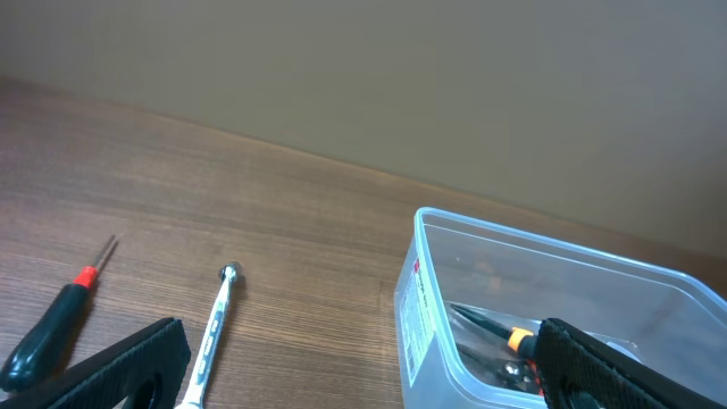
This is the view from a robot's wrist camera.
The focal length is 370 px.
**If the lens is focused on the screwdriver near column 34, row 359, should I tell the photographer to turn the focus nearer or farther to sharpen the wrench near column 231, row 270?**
Farther

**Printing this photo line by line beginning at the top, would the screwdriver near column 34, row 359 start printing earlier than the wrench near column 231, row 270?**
No

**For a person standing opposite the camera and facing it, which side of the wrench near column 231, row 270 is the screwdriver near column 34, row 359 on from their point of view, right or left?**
Right

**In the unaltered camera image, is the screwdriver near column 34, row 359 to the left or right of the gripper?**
Left

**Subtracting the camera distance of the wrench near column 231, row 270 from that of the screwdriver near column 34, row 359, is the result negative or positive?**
Negative

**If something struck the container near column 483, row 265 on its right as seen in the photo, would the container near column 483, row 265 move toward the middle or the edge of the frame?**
The middle

